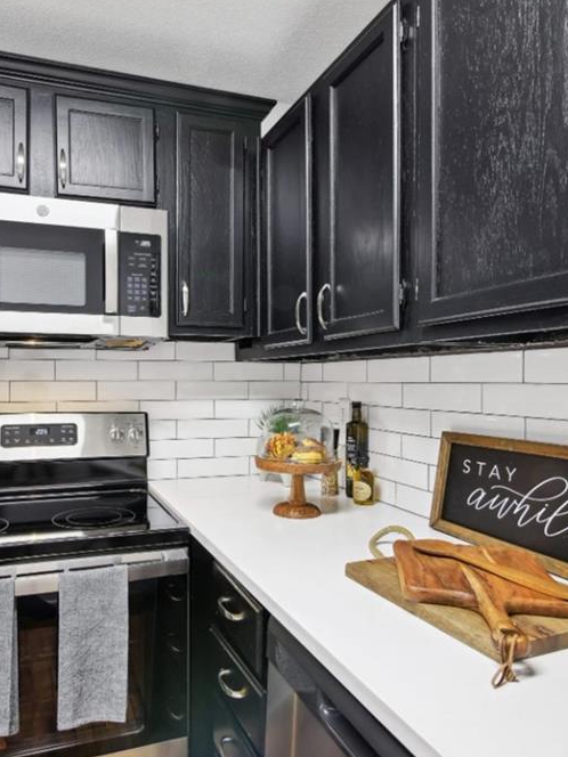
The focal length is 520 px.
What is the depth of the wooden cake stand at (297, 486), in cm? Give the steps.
Edge pixels: (255, 465), (339, 465)
Real size ≈ 25.5 cm
Size in pixels = 339 − 255 = 84 px
Depth = focal length × real size ÷ size in pixels = 520 × 25.5 ÷ 84 = 157.9 cm
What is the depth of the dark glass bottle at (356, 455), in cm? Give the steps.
Edge pixels: (353, 401), (352, 497)
Real size ≈ 32.9 cm
Size in pixels = √((353 − 352)² + (497 − 401)²) = 96 px
Depth = focal length × real size ÷ size in pixels = 520 × 32.9 ÷ 96 = 178.2 cm
